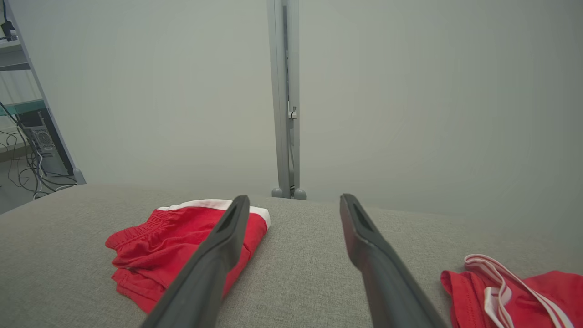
(1) Camera distance of point column 111, row 94?
Solution: 75.7 centimeters
(2) Say the depth of point column 223, row 69.
Solution: 62.5 centimeters
(3) Work out how far point column 266, row 249 is from the camera's viewpoint.
Solution: 29.8 centimeters
(4) From where this photo was taken, how far away is point column 491, row 62?
Solution: 46.1 centimeters
(5) So how far away from us is point column 178, row 155 in this picture?
Solution: 79.4 centimeters
(6) Please report the distance between the lens and point column 507, row 209.
Solution: 57.6 centimeters
